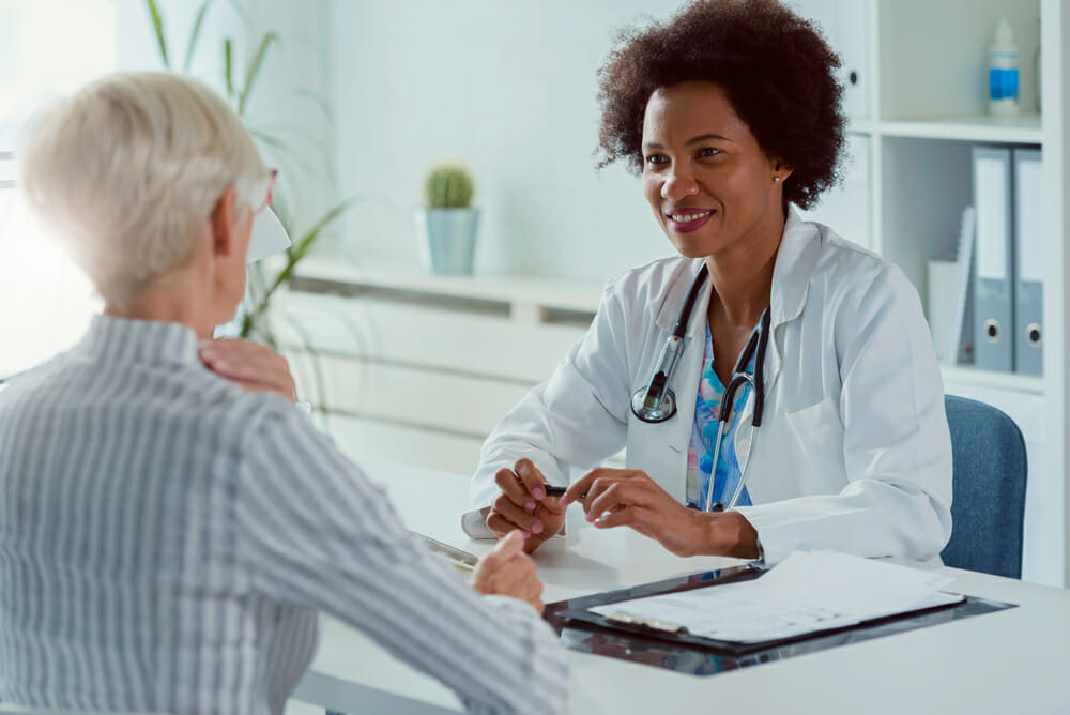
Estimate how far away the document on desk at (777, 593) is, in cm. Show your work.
Endpoints: (587, 610), (963, 596)
Real span ≈ 39.7 cm
Apparent span = sqrt((963 - 587)^2 + (610 - 596)^2) = 376 px
Focal length ≈ 3070 px
Depth = focal length * real span / apparent span = 3070 * 39.7 / 376 = 324.1 cm
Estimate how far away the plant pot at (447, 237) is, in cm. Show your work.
Endpoints: (447, 208), (447, 276)
Real span ≈ 11.0 cm
Apparent span = 276 - 208 = 68 px
Depth = focal length * real span / apparent span = 3070 * 11.0 / 68 = 496.6 cm
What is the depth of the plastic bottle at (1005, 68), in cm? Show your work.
Endpoints: (1004, 19), (1003, 117)
Real span ≈ 13.6 cm
Apparent span = sqrt((1004 - 1003)^2 + (117 - 19)^2) = 98 px
Depth = focal length * real span / apparent span = 3070 * 13.6 / 98 = 426.0 cm
